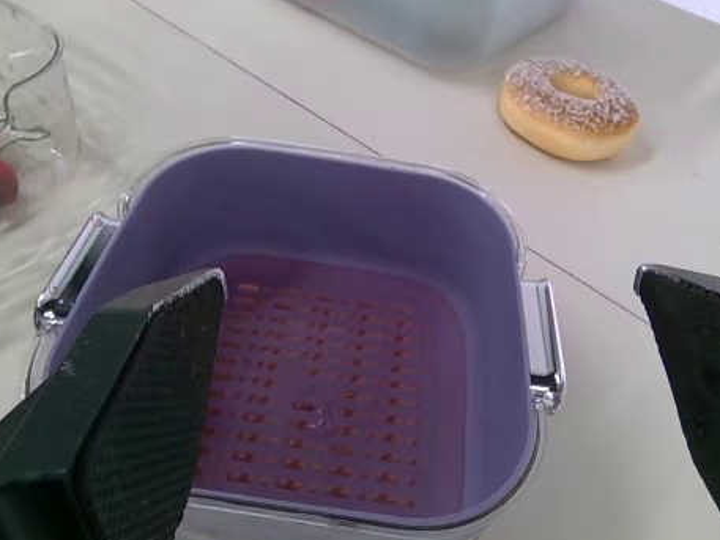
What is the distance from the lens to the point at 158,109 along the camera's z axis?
1.272 feet

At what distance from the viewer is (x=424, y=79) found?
0.438m

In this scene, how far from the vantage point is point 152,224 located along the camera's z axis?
23.2cm

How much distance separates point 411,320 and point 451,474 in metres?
0.069

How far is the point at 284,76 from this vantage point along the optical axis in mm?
427

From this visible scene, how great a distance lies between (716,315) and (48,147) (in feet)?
1.153

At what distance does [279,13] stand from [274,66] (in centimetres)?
8.2

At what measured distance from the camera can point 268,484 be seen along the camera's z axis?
226 millimetres

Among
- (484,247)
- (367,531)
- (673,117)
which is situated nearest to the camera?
(367,531)

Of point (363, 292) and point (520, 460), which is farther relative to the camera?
point (363, 292)

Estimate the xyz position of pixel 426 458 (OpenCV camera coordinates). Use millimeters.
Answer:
(25, 70, 232)

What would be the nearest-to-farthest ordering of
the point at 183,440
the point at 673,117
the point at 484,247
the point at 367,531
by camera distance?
1. the point at 183,440
2. the point at 367,531
3. the point at 484,247
4. the point at 673,117

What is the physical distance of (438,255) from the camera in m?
0.261

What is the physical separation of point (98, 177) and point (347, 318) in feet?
0.549

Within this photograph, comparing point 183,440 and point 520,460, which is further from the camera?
point 520,460

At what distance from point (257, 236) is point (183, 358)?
0.197 metres

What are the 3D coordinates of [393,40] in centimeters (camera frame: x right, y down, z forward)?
(2.4, -17.1, 44.7)

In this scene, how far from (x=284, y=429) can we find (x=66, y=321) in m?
0.093

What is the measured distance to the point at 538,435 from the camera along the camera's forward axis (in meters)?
0.168

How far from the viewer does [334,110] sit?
403mm

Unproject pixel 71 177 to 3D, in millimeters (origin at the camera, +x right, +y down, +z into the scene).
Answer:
(-155, -50, 332)

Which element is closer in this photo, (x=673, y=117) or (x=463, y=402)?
(x=463, y=402)

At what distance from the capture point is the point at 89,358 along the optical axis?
6.7 centimetres
